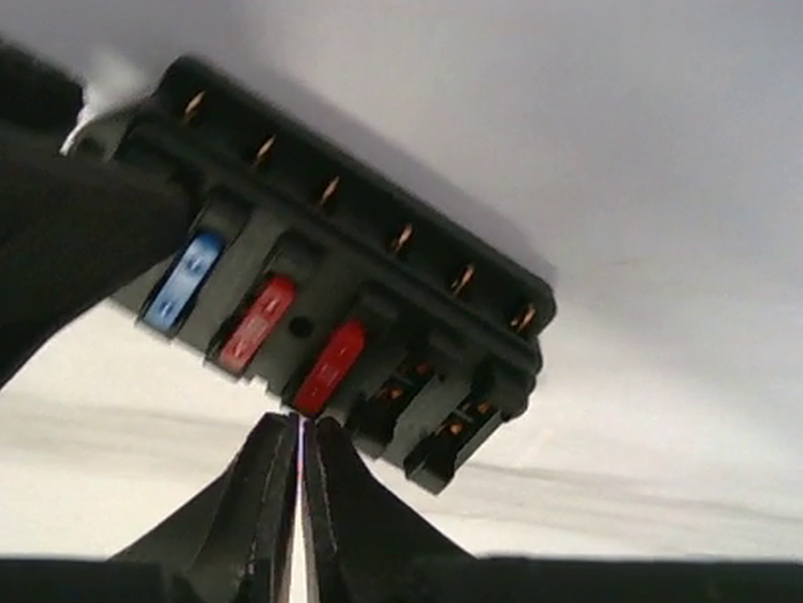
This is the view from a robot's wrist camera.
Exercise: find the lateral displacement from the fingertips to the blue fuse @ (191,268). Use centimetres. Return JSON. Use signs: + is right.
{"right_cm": -1.7}
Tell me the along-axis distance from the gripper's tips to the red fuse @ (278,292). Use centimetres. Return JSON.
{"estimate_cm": 2.2}
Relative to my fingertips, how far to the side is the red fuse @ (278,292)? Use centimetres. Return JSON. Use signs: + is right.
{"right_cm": -0.1}
